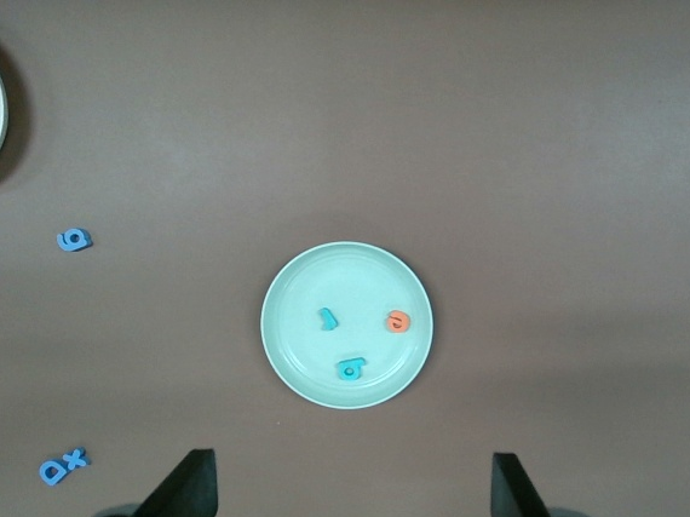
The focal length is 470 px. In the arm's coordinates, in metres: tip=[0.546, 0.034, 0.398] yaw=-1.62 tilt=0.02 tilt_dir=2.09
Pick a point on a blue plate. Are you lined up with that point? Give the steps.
Blue plate: at (346, 311)
Going straight down, the gripper lands at: (383, 300)
Error right in the picture ≈ -0.043 m
Error up in the picture ≈ -0.014 m
Picture right, in the arm's axes = (cos(yaw), sin(yaw)) = (cos(-1.62), sin(-1.62)) = (-0.049, -0.999)
Picture up, in the arm's axes = (-sin(yaw), cos(yaw)) = (0.999, -0.049)
Move = error right × picture right + error up × picture up = -0.043 × (-0.049, -0.999) + (-0.014) × (0.999, -0.049) = (-0.012, 0.044) m
Goal = tip + move = (0.546, 0.034) + (-0.012, 0.044) = (0.534, 0.078) m
Distance to move = √((-0.012)² + 0.044²) = 0.046 m
Lined up (within 0.02 m)? 0.046 ≥ 0.02, so no
